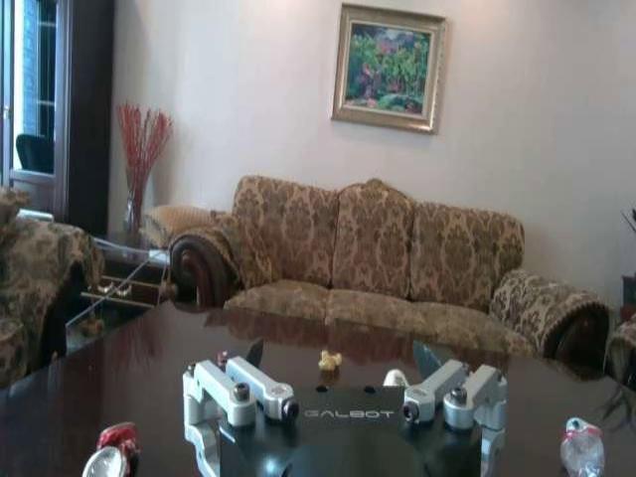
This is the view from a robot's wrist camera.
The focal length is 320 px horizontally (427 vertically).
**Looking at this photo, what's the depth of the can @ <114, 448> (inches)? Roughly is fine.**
About 18 in from the camera.

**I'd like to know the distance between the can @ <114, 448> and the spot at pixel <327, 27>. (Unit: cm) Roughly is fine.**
Close to 251 cm.

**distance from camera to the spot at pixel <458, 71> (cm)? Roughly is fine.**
About 244 cm from the camera.

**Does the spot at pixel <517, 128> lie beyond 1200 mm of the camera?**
yes

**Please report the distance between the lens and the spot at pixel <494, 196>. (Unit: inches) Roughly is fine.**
The spot at pixel <494, 196> sits about 97 in away.

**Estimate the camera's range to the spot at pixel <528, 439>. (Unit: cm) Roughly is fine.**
Estimated at 71 cm.

